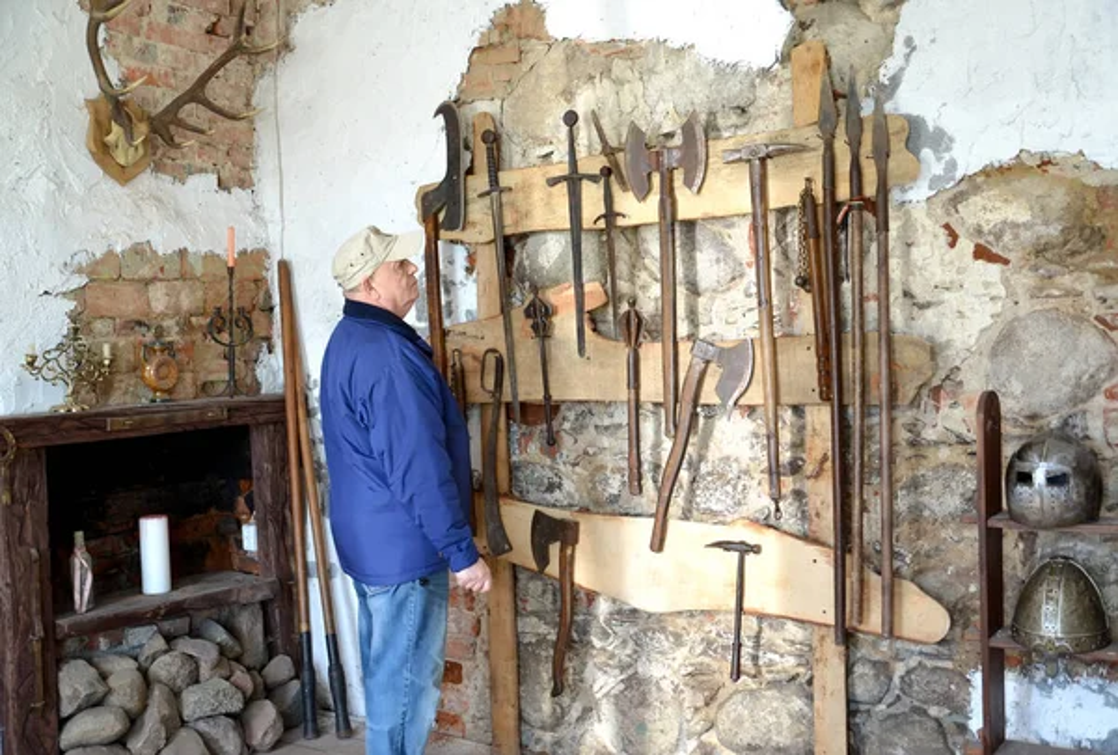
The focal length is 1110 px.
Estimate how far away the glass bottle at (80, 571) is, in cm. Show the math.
Edges: (80, 530), (83, 612)
Physical size ≈ 25.8 cm
Size in the image = sqrt((83 - 80)^2 + (612 - 530)^2) = 82 px
Distance from the camera = focal length * physical size / size in the image = 1110 * 25.8 / 82 = 349.2 cm
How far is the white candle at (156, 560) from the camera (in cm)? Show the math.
Edges: (152, 515), (157, 595)
Physical size ≈ 26.7 cm
Size in the image = sqrt((157 - 152)^2 + (595 - 515)^2) = 80 px
Distance from the camera = focal length * physical size / size in the image = 1110 * 26.7 / 80 = 370.5 cm
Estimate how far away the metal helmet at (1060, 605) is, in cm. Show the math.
Edges: (1010, 621), (1108, 621)
Physical size ≈ 22.0 cm
Size in the image = 1108 - 1010 = 98 px
Distance from the camera = focal length * physical size / size in the image = 1110 * 22.0 / 98 = 249.2 cm
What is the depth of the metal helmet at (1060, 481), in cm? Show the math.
Edges: (1004, 481), (1102, 481)
Physical size ≈ 21.8 cm
Size in the image = 1102 - 1004 = 98 px
Distance from the camera = focal length * physical size / size in the image = 1110 * 21.8 / 98 = 246.9 cm
